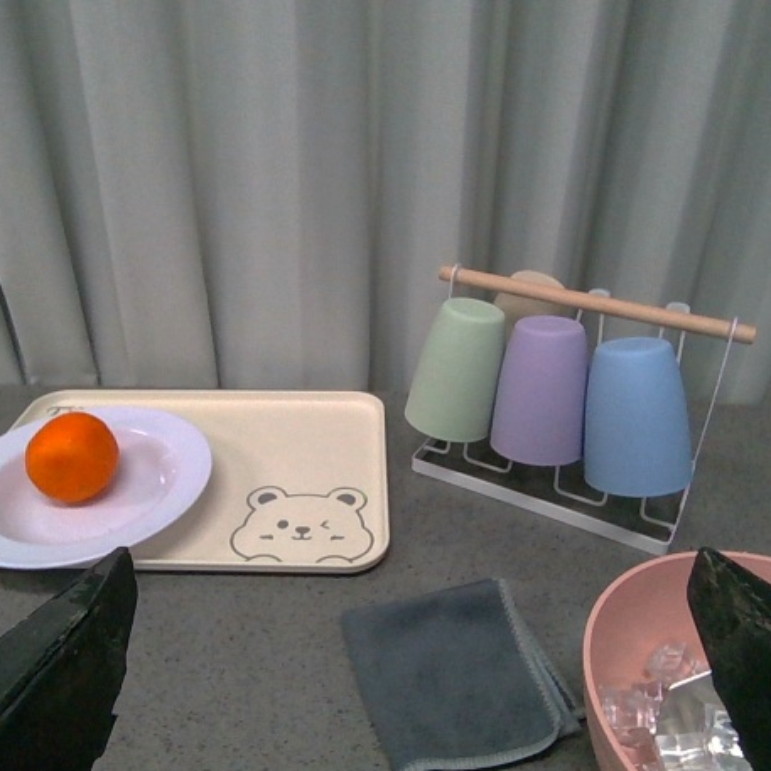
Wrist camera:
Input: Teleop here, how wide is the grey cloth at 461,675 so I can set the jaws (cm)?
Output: 12.3
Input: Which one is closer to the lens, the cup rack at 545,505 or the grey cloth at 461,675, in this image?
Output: grey cloth
